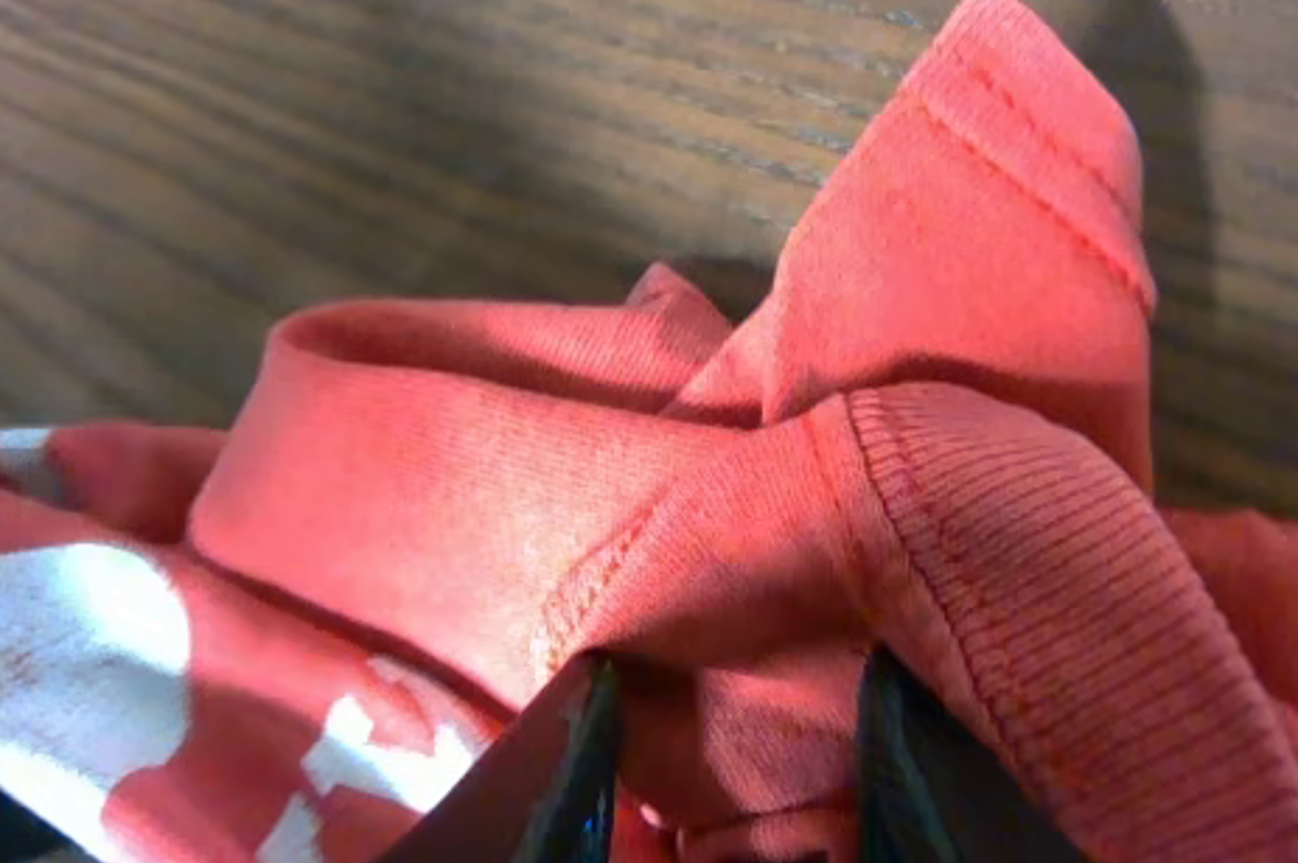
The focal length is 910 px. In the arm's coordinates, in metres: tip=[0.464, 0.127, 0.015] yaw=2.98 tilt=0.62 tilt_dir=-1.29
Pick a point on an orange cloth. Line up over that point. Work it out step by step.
Orange cloth: pixel (514, 483)
Going straight down, the gripper lands at: (738, 724)
Offset right in the image: about -0.028 m
Offset up in the image: about 0.025 m
Image right, in the arm's axes = (cos(yaw), sin(yaw)) = (cos(2.98), sin(2.98)) = (-0.987, 0.161)
Image up, in the arm's axes = (-sin(yaw), cos(yaw)) = (-0.161, -0.987)
Move = offset right * image right + offset up * image up = -0.028 * (-0.987, 0.161) + 0.025 * (-0.161, -0.987) = (0.024, -0.029) m
Goal = tip + move = (0.464, 0.127) + (0.024, -0.029) = (0.488, 0.098) m
Distance to move = sqrt(0.024^2 + (-0.029)^2) = 0.038 m
Lined up before the move (within 0.02 m)? 0.038 >= 0.02, so no
